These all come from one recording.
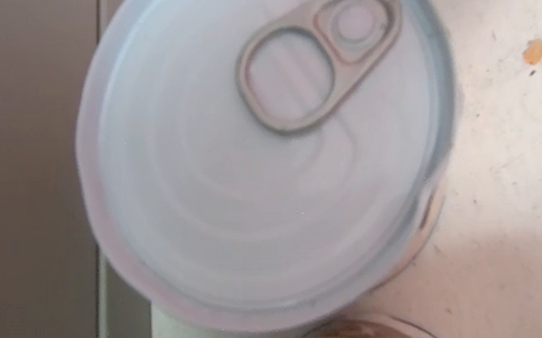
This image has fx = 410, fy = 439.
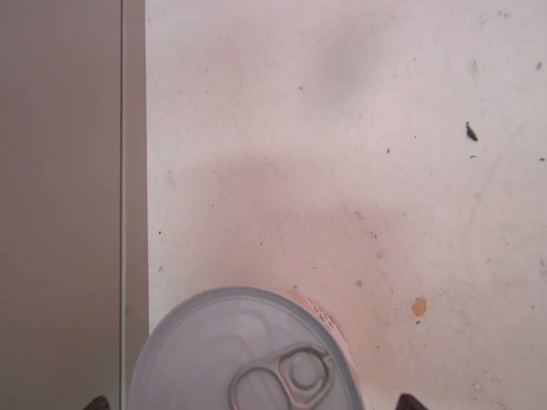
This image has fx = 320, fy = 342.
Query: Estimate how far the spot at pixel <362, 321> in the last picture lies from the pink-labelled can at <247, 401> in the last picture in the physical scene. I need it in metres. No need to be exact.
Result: 0.07
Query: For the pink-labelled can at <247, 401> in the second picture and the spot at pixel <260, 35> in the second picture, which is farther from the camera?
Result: spot at pixel <260, 35> in the second picture
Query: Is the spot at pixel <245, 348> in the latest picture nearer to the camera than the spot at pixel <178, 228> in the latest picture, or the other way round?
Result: spot at pixel <245, 348> in the latest picture
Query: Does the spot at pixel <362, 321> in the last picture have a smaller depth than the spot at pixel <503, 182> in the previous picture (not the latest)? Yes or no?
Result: no
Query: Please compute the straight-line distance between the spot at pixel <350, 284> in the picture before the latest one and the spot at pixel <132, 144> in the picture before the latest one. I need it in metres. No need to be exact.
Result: 0.05
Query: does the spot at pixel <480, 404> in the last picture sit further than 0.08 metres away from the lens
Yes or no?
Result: yes
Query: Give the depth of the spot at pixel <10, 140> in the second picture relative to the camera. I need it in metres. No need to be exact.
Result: 0.11
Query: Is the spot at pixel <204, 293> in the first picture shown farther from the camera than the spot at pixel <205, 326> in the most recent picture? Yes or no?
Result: no
